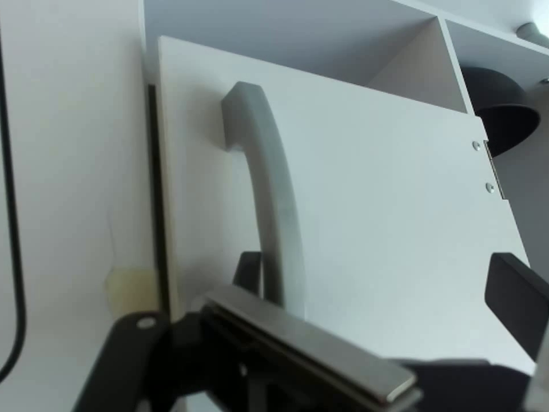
> Can you tell how far the point at (276, 186) is from the camera?
A) 22.5 centimetres
B) 15.0 centimetres
C) 10.0 centimetres
B
> Can you tell how far the small white cupboard door at (381, 194) is from the camera?
A) 22.8 centimetres
B) 11.7 centimetres
A
> Can you tell how far the curved grey handle at (273, 194) is from the camera?
A) 14.8 centimetres
B) 8.8 centimetres
A
> Can you tell how far the point at (529, 225) is from the camera?
A) 28.1 centimetres
B) 51.0 centimetres
B
